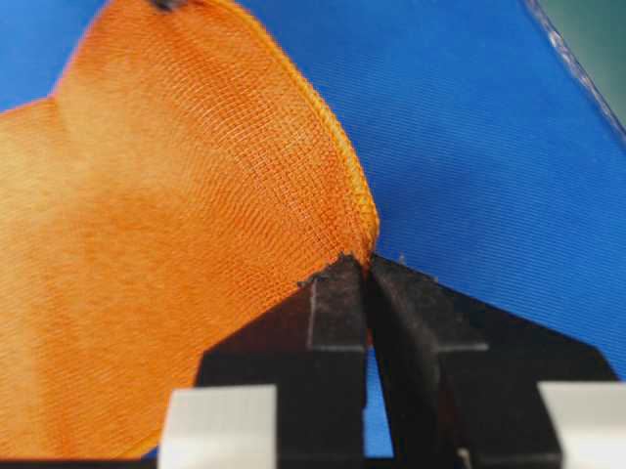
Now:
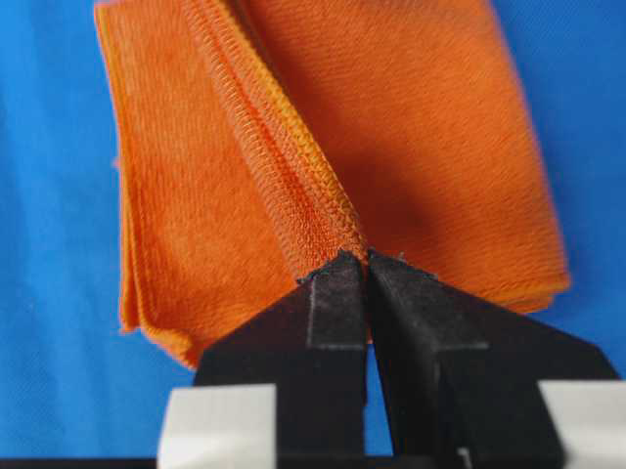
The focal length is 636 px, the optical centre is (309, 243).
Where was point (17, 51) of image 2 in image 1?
out of view
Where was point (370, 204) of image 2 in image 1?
out of view
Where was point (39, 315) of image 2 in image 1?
out of view
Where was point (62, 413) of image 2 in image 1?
out of view
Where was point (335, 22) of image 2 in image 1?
out of view
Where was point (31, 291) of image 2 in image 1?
out of view
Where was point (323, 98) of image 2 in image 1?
out of view
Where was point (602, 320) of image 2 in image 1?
out of view
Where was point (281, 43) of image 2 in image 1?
out of view
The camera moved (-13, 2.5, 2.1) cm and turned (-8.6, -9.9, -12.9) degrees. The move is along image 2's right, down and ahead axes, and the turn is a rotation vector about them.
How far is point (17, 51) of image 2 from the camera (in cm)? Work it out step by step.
In image 1: out of view, so can't triangulate
Depth by eye ~ 24.5 cm
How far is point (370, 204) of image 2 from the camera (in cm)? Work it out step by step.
In image 1: out of view, so can't triangulate
Depth by eye ~ 21.1 cm
